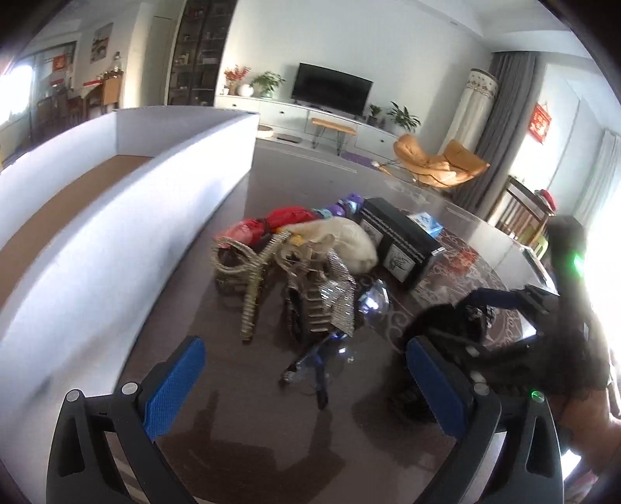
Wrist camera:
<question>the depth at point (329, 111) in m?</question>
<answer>about 2.62 m</answer>
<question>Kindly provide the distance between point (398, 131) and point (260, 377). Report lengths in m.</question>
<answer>about 3.34 m</answer>
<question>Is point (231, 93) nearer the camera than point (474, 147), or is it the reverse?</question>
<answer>point (474, 147)</answer>
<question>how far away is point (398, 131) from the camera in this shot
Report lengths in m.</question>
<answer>about 2.62 m</answer>
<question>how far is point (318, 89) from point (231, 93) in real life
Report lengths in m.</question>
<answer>about 1.24 m</answer>
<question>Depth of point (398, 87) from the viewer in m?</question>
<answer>about 2.24 m</answer>
